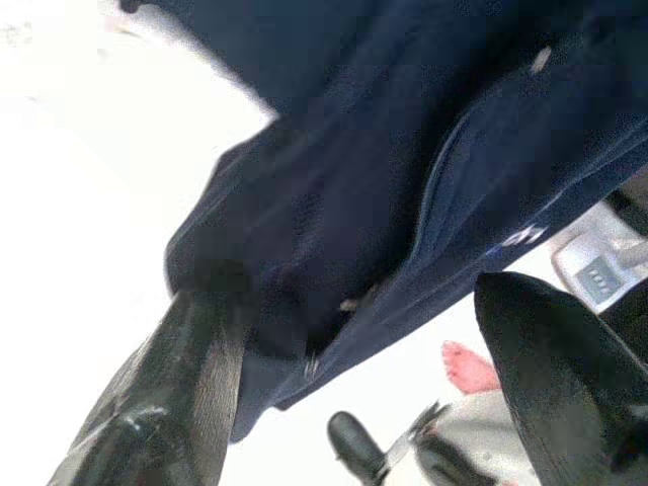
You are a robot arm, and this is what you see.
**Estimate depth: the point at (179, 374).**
6.1 cm.

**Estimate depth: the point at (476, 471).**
37.1 cm.

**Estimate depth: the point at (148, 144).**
85.0 cm.

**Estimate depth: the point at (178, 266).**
9.5 cm.

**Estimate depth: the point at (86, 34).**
91.7 cm.

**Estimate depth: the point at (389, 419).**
74.3 cm.

